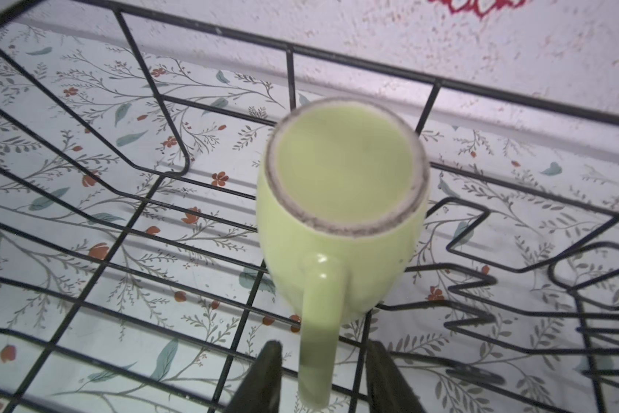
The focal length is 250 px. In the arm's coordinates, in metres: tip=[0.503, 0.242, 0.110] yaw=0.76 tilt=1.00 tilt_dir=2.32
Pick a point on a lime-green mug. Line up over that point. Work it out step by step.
Lime-green mug: at (341, 191)
Where the gripper would land: (325, 356)
Error right in the image ≈ 0.004 m
Error up in the image ≈ 0.043 m
Image right, in the arm's axes = (cos(yaw), sin(yaw)) = (cos(0.76), sin(0.76)) = (0.725, 0.689)
Image up, in the arm's axes = (-sin(yaw), cos(yaw)) = (-0.689, 0.725)
Move = error right * image right + error up * image up = 0.004 * (0.725, 0.689) + 0.043 * (-0.689, 0.725) = (-0.027, 0.034) m
Target = tip + move = (0.503, 0.242) + (-0.027, 0.034) = (0.476, 0.276) m
Distance to move = sqrt((-0.027)^2 + 0.034^2) = 0.043 m
Lined up to begin with (within 0.02 m)? 0.043 >= 0.02, so no
